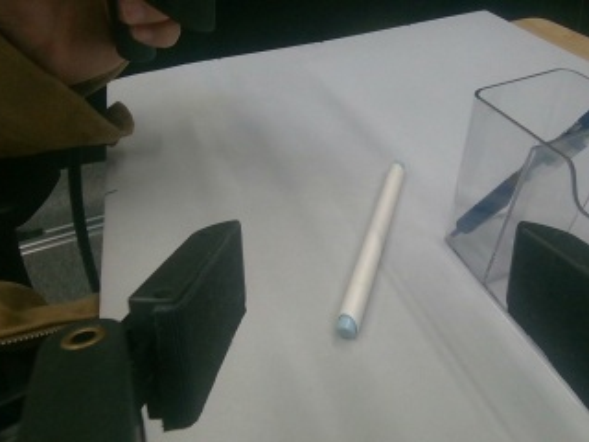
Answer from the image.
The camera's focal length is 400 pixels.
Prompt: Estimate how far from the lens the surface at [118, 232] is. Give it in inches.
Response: 11.4

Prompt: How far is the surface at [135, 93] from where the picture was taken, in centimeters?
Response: 44.0

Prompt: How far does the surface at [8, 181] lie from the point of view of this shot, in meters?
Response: 0.341

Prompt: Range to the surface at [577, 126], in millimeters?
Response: 178

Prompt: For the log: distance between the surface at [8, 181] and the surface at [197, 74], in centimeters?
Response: 21.6

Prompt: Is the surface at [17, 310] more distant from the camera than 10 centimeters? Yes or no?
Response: Yes

